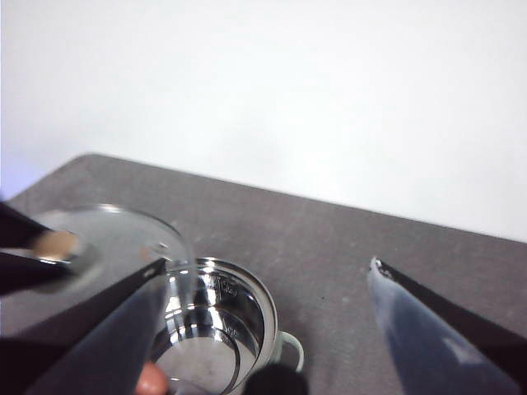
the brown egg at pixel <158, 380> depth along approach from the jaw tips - 0.251 metres
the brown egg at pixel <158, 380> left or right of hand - left
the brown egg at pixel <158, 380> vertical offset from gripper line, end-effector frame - 0.327 metres down
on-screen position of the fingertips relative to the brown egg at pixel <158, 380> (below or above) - above
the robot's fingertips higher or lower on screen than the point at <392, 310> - higher
